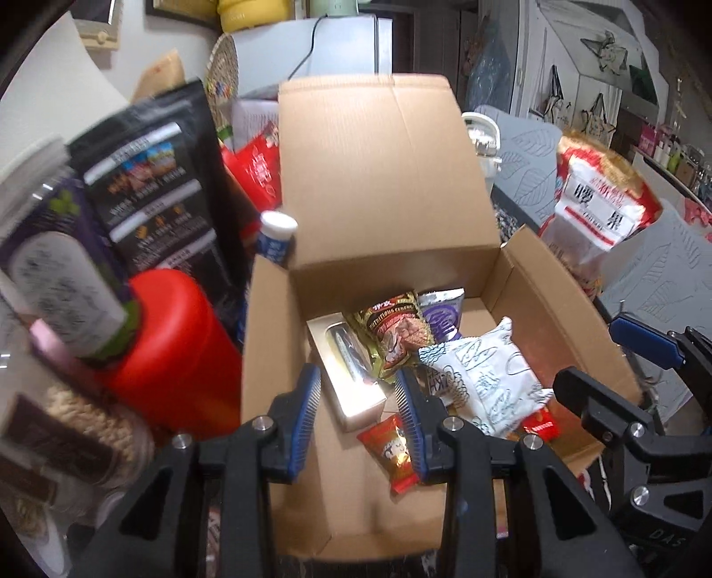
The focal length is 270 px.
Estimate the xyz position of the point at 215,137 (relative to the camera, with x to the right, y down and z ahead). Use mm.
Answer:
(-115, -136, 175)

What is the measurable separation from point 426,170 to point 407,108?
93mm

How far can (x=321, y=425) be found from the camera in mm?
232

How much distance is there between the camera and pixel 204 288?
0.226 metres

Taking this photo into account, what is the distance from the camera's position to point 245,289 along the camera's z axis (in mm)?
271

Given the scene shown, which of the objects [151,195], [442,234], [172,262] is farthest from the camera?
[442,234]

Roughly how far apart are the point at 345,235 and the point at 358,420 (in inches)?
6.55

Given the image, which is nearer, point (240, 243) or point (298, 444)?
point (298, 444)

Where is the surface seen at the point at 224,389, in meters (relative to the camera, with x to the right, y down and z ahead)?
(-0.094, 0.064, 0.174)

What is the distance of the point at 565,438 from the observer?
7.06 inches

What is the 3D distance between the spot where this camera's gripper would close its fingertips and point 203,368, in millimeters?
96

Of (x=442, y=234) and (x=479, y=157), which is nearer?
(x=442, y=234)

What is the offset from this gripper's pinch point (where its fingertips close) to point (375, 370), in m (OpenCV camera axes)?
(0.020, 0.031, 0.121)

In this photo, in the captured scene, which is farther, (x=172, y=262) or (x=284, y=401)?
(x=172, y=262)

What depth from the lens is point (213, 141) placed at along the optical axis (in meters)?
0.175

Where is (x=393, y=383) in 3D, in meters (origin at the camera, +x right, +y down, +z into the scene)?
(0.036, 0.077, 0.246)

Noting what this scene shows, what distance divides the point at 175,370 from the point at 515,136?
85.3 centimetres

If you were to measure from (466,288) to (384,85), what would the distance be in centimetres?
28.1

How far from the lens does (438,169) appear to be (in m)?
0.266

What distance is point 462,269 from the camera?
0.290 m

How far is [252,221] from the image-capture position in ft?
0.769

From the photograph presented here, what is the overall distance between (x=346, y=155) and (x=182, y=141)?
0.538 feet

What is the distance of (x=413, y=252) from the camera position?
26.3 cm

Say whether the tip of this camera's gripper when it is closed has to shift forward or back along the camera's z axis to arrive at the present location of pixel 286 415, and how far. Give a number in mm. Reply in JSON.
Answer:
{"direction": "back", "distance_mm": 46}

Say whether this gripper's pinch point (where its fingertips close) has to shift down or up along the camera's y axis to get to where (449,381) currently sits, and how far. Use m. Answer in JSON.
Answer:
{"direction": "down", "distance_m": 0.031}

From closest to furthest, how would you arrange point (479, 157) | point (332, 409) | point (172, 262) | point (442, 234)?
point (172, 262) < point (332, 409) < point (442, 234) < point (479, 157)

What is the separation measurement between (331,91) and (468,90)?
196.2 cm
